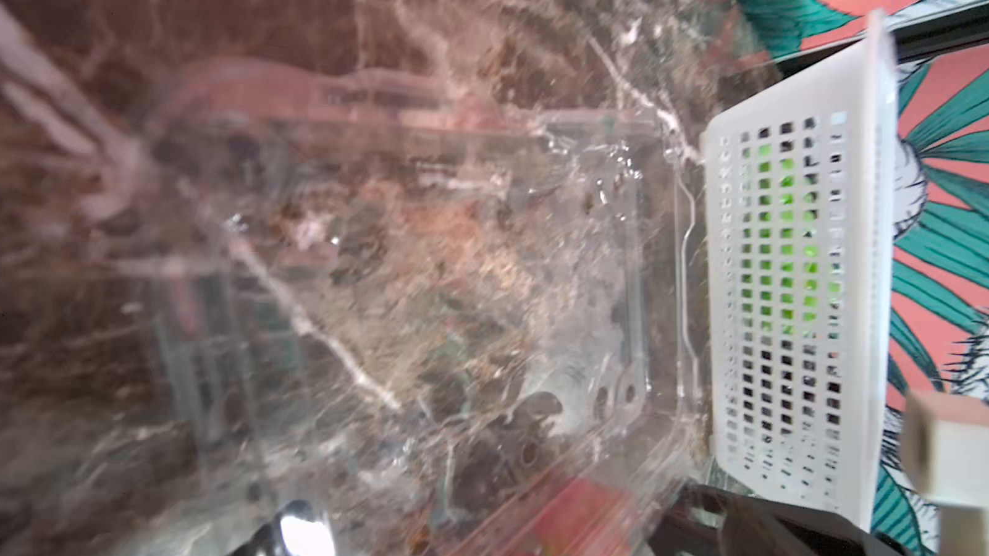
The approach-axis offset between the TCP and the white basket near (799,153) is 21 centimeters.
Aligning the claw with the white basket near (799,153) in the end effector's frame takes 18 centimeters right and 4 centimeters up.
